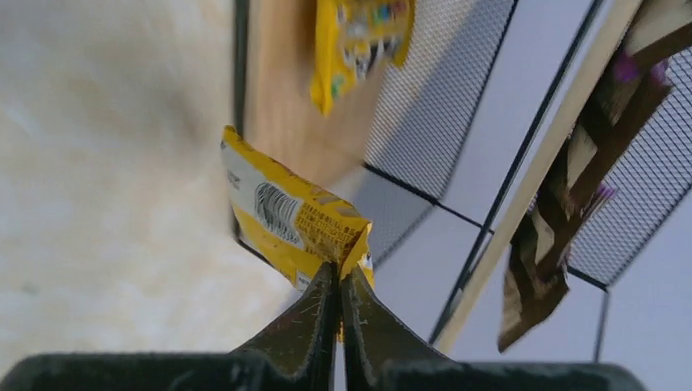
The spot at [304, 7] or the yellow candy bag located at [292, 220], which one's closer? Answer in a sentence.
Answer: Out of the yellow candy bag located at [292, 220] and the spot at [304, 7], closest to the camera is the yellow candy bag located at [292, 220].
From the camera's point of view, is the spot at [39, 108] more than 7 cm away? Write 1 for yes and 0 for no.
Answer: 1
